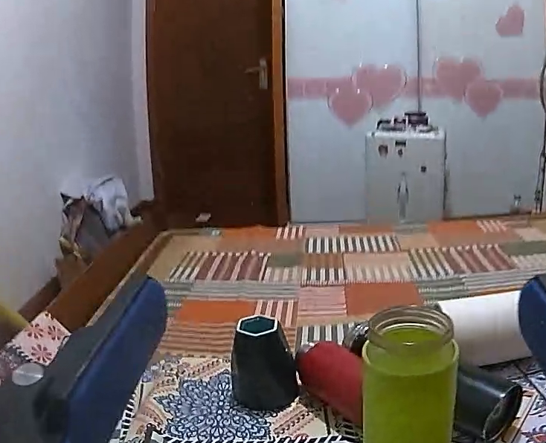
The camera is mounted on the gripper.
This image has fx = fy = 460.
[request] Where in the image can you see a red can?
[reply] [332, 368]
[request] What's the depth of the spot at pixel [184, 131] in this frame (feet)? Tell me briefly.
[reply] It's 9.7 feet away.
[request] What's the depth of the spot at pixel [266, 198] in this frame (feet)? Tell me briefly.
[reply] 9.9 feet or so.
